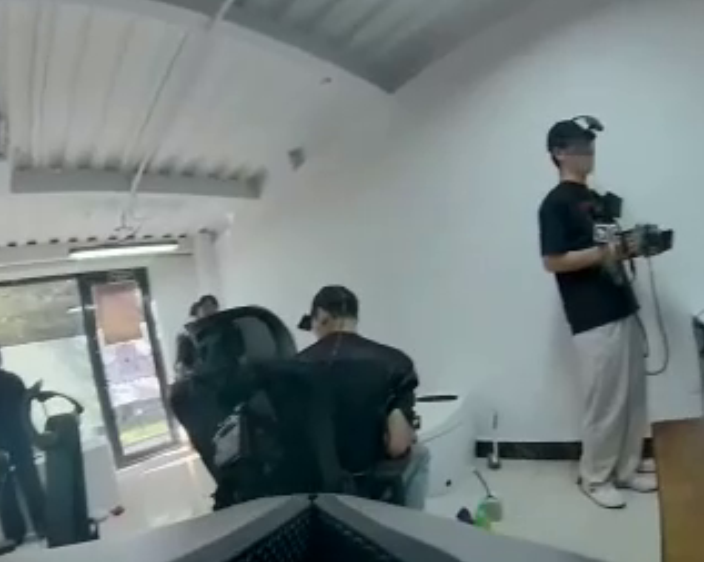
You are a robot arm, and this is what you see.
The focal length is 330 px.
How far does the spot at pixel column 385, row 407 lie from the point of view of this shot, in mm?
960 millimetres
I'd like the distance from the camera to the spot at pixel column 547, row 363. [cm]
181.2 centimetres
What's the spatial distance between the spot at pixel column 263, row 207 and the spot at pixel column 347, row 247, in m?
1.323 metres
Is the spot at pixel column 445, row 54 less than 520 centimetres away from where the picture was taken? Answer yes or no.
Yes
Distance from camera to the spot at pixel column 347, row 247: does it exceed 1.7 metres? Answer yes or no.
Yes
